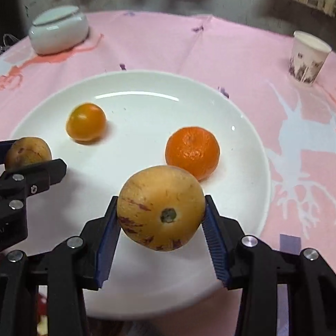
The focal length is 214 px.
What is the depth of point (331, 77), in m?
0.330
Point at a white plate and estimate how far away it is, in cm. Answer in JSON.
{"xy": [235, 114], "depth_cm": 20.9}
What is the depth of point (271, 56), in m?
0.359
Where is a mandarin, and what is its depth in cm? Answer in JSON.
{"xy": [193, 153], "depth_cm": 16.7}
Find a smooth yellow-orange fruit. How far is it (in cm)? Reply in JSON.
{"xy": [85, 123], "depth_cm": 19.8}
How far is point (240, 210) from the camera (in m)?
0.160
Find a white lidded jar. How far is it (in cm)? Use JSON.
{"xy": [59, 30], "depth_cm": 34.6}
